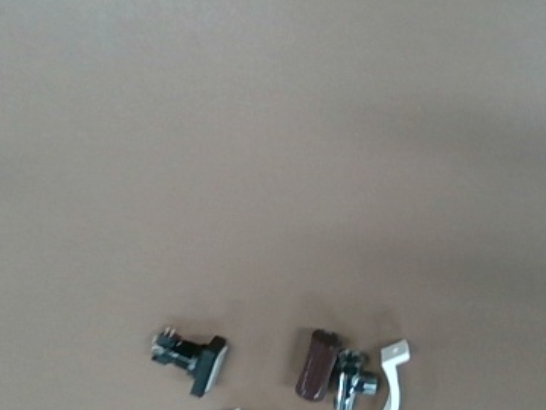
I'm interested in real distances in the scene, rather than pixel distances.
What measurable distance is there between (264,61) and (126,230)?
0.612 feet

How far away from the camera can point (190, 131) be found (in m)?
0.494

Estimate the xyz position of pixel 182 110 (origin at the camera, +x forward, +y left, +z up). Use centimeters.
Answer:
(49.0, 7.3, 7.6)

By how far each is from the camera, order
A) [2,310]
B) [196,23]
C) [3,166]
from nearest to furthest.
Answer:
[196,23] → [3,166] → [2,310]

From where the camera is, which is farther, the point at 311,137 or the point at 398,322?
the point at 398,322

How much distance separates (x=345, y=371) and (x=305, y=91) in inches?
9.79

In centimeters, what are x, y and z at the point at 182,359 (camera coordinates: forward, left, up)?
(53.1, 8.3, -14.1)

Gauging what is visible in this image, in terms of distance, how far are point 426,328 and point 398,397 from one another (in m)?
0.068

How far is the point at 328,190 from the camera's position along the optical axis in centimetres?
50.0

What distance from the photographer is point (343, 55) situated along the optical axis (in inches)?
18.53

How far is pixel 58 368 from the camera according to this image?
0.561 meters

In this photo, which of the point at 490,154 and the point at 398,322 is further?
the point at 398,322

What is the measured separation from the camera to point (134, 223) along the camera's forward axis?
518 mm

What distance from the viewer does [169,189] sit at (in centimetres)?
50.8

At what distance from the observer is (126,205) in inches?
20.25

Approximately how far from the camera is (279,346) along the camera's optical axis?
0.541 metres

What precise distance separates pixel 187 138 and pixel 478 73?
0.239m

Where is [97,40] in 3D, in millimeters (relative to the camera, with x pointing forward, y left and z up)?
(480, 137, 128)

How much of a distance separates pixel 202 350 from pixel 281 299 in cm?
8.6

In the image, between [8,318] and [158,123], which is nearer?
[158,123]

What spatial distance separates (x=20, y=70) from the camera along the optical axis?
0.490 m

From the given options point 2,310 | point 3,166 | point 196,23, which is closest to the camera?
point 196,23

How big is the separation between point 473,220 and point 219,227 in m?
0.219
